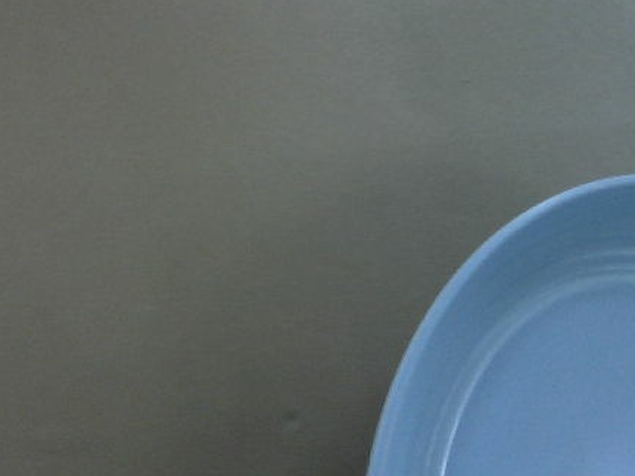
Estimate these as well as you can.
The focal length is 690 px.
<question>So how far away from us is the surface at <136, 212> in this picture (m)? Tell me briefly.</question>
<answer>The camera is 0.203 metres from the surface at <136, 212>.</answer>
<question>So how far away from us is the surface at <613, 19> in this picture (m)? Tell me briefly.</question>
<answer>The camera is 0.283 metres from the surface at <613, 19>.</answer>
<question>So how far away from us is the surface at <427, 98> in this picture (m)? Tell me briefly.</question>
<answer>The camera is 0.245 metres from the surface at <427, 98>.</answer>
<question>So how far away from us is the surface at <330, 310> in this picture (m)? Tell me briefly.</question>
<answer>The camera is 0.213 metres from the surface at <330, 310>.</answer>
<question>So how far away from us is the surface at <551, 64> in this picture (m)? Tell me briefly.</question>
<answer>The camera is 0.267 metres from the surface at <551, 64>.</answer>
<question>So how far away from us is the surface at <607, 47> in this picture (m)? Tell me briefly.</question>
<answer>The camera is 0.278 metres from the surface at <607, 47>.</answer>
